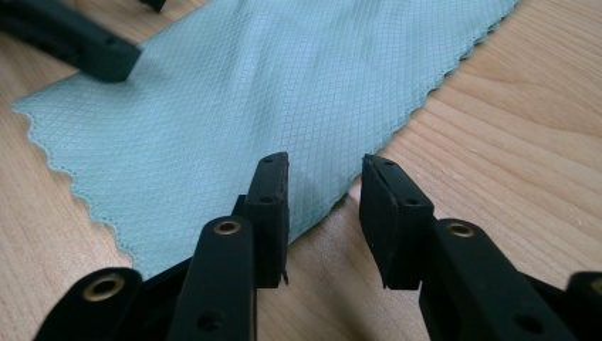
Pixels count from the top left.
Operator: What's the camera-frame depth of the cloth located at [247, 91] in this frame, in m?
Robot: About 0.139m
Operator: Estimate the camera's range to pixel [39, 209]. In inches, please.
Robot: About 4.4in
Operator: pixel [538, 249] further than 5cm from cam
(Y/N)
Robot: Y
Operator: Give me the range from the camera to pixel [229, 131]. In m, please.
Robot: About 0.128m
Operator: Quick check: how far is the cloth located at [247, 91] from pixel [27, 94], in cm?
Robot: About 9.4cm
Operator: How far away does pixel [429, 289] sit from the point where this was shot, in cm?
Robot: About 6.7cm
